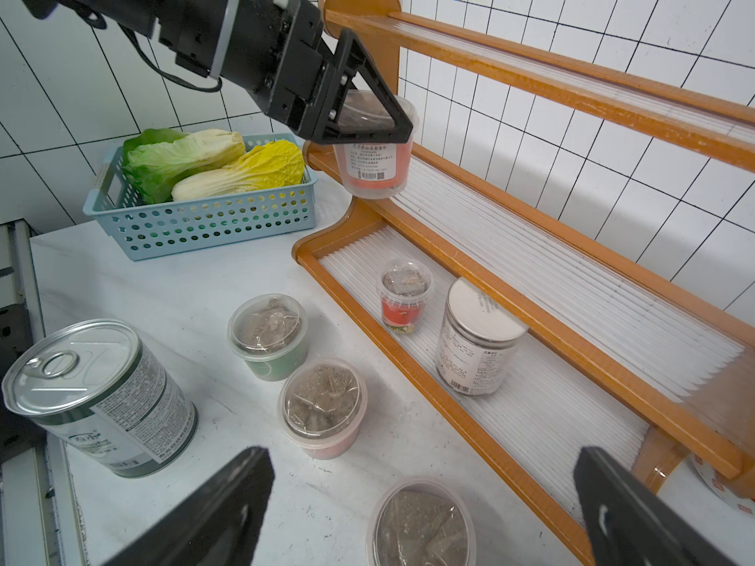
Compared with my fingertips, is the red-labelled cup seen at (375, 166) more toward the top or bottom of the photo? top
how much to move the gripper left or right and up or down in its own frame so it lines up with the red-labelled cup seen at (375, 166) 47 millimetres to the left; 48 millimetres up
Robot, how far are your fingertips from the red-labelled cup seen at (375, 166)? around 250 millimetres
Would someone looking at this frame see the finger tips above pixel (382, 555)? yes
